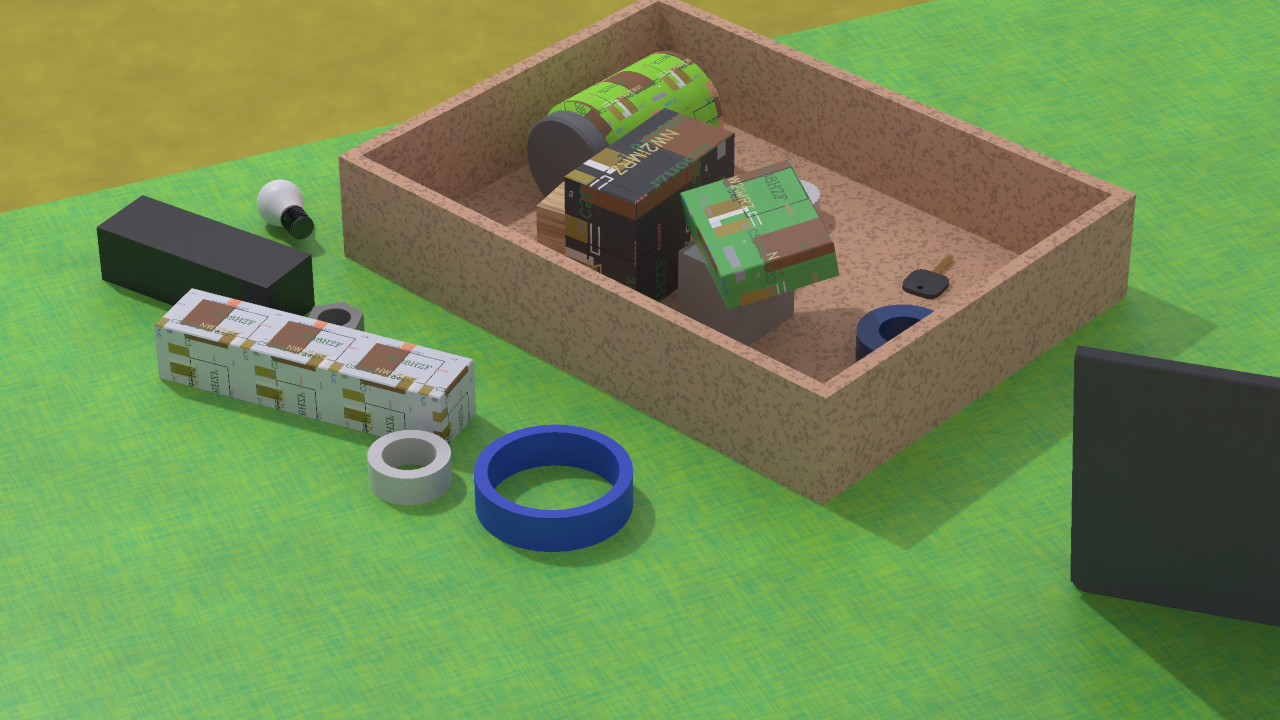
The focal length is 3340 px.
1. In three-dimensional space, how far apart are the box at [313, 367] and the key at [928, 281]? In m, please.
Roughly 0.40 meters
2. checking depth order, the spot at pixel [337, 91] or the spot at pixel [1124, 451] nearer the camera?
The spot at pixel [1124, 451]
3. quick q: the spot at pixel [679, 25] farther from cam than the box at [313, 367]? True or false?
True
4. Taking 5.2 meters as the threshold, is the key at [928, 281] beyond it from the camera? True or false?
False
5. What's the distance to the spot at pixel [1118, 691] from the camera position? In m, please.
Roughly 1.79 meters
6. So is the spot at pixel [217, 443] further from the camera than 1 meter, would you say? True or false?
True
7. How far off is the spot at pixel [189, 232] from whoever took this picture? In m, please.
Roughly 2.10 meters
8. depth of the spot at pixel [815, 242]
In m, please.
Roughly 2.00 meters
